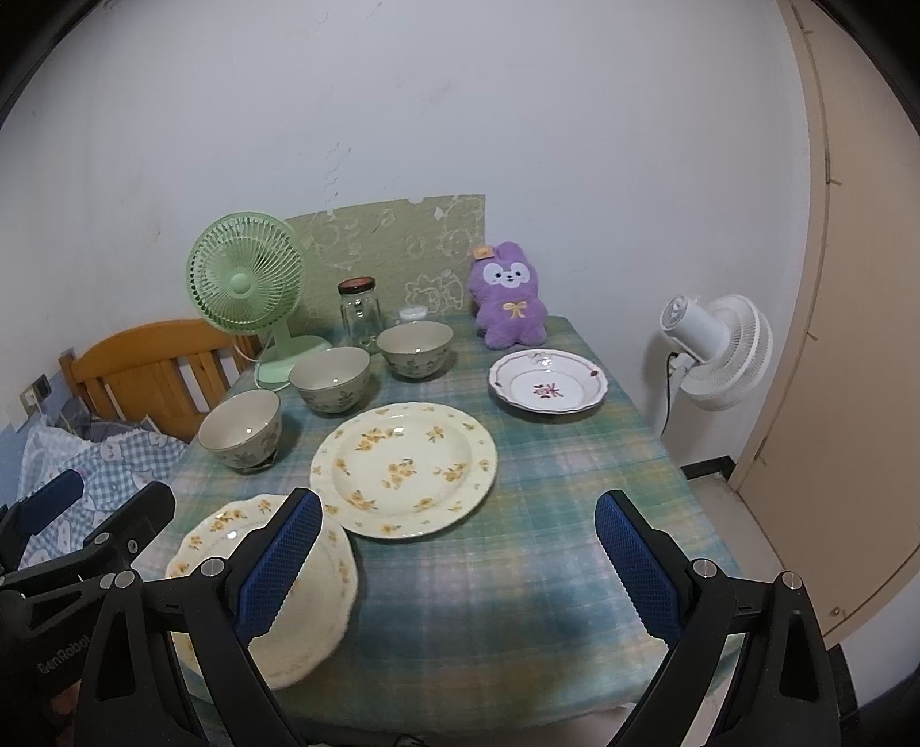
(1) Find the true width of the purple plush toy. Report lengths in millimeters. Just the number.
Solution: 118
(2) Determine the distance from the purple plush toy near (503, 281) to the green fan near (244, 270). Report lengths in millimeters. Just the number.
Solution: 451
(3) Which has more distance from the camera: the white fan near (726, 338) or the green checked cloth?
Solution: white fan
